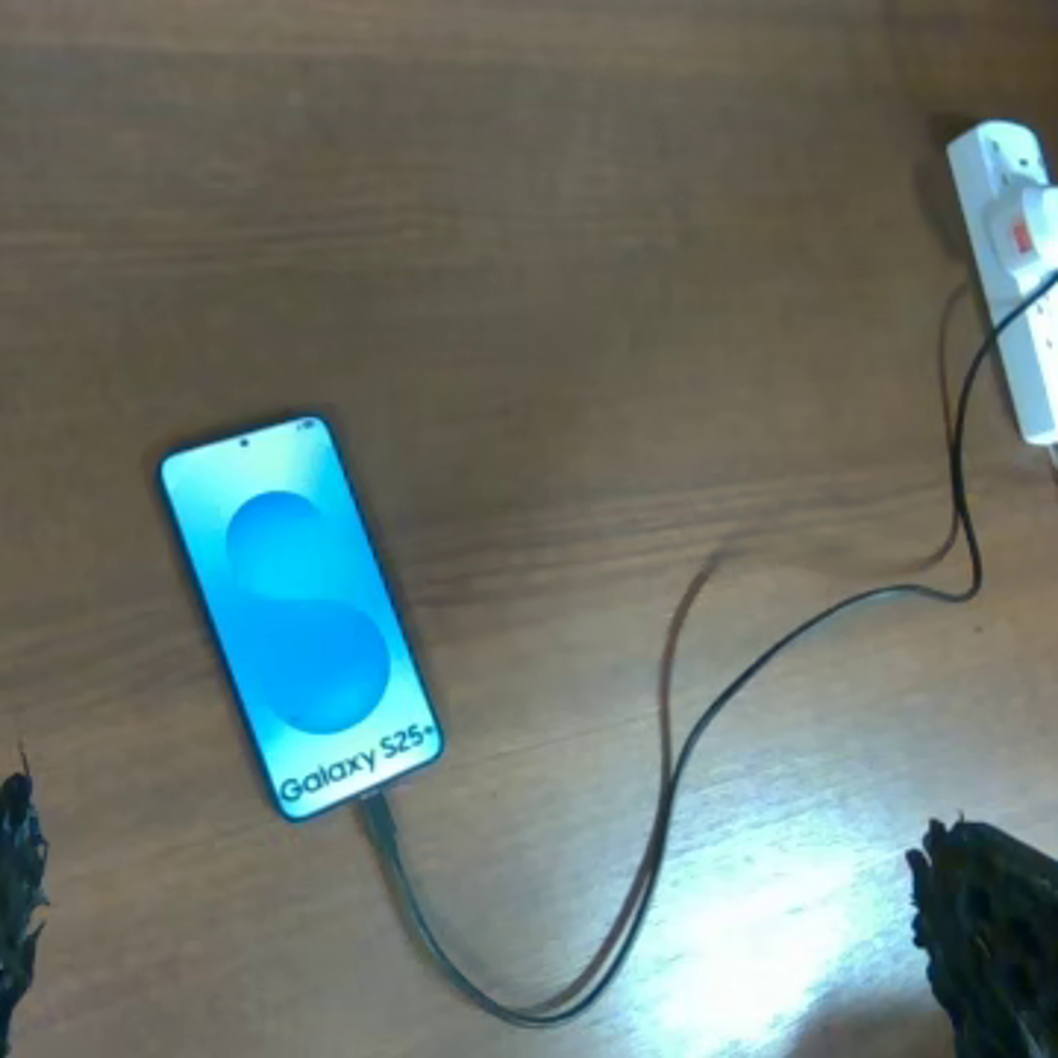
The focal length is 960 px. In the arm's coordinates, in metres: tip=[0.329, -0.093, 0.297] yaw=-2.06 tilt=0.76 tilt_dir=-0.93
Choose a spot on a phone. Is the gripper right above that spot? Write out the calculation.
Phone: pixel (257, 489)
Going straight down, the gripper lands at: (193, 772)
Error right in the image ≈ 0.016 m
Error up in the image ≈ 0.115 m
Image right, in the arm's axes = (cos(yaw), sin(yaw)) = (cos(-2.06), sin(-2.06)) = (-0.470, -0.883)
Image up, in the arm's axes = (-sin(yaw), cos(yaw)) = (0.883, -0.470)
Move = error right × image right + error up × image up = 0.016 × (-0.470, -0.883) + 0.115 × (0.883, -0.470) = (0.094, -0.068) m
Target = tip + move = (0.329, -0.093) + (0.094, -0.068) = (0.423, -0.161) m
Distance to move = √(0.094² + (-0.068)²) = 0.116 m
Lined up (within 0.02 m)? 0.116 ≥ 0.02, so no
